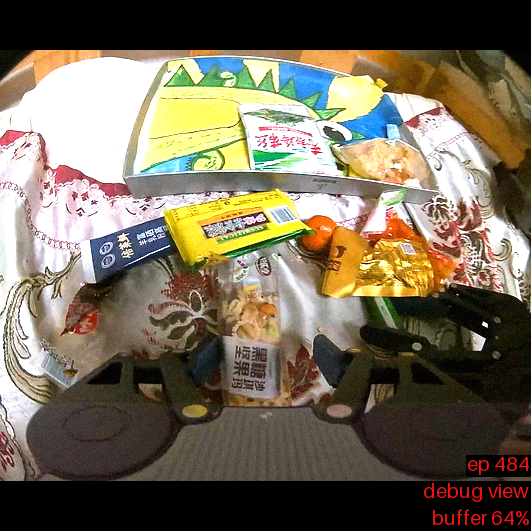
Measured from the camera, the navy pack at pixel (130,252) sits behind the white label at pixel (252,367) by 2.4 cm.
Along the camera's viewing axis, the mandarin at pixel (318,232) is 19.9 cm out.
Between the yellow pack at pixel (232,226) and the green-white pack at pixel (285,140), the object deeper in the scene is the green-white pack.
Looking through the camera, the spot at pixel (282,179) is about 20.7 cm away.
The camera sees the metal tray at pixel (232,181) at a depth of 20.1 cm.
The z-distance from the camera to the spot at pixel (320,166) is 23.9 cm.
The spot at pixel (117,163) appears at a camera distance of 20.1 cm.
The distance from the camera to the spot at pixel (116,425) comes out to 4.7 cm.
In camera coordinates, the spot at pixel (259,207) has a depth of 18.7 cm.
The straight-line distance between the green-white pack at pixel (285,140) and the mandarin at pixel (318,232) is 11.9 cm.
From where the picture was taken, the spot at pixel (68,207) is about 16.3 cm away.
